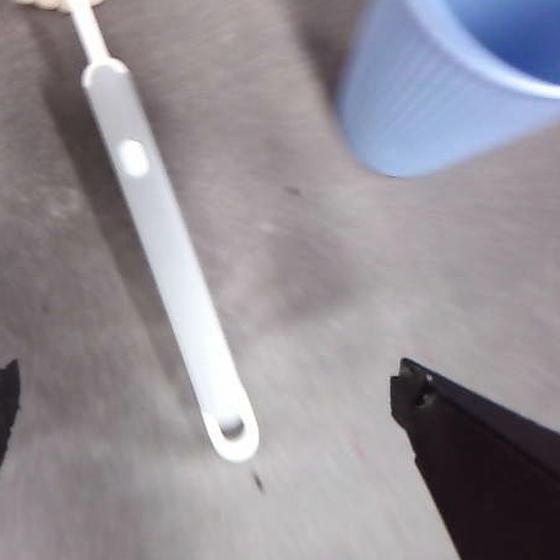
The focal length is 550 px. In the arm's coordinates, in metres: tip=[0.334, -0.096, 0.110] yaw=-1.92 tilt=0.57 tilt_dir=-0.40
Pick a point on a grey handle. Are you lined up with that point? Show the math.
Grey handle: at (163, 255)
Where the gripper would land: (201, 383)
Error right in the image: about -0.016 m
Error up in the image: about 0.050 m
Image right, in the arm's axes = (cos(yaw), sin(yaw)) = (cos(-1.92), sin(-1.92)) = (-0.342, -0.940)
Image up, in the arm's axes = (-sin(yaw), cos(yaw)) = (0.940, -0.342)
Move = error right * image right + error up * image up = -0.016 * (-0.342, -0.940) + 0.050 * (0.940, -0.342) = (0.052, -0.002) m
Target = tip + move = (0.334, -0.096) + (0.052, -0.002) = (0.386, -0.098) m
Distance to move = sqrt(0.052^2 + (-0.002)^2) = 0.052 m
Lined up (within 0.02 m)? 0.052 >= 0.02, so no
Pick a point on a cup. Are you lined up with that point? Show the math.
Cup: at (457, 72)
Where the gripper would land: (201, 383)
Error right in the image: about 0.067 m
Error up in the image: about 0.082 m
Image right, in the arm's axes = (cos(yaw), sin(yaw)) = (cos(-1.92), sin(-1.92)) = (-0.342, -0.940)
Image up, in the arm's axes = (-sin(yaw), cos(yaw)) = (0.940, -0.342)
Move = error right * image right + error up * image up = 0.067 * (-0.342, -0.940) + 0.082 * (0.940, -0.342) = (0.054, -0.091) m
Target = tip + move = (0.334, -0.096) + (0.054, -0.091) = (0.388, -0.187) m
Distance to move = sqrt(0.054^2 + (-0.091)^2) = 0.106 m
Lined up (within 0.02 m)? 0.106 >= 0.02, so no
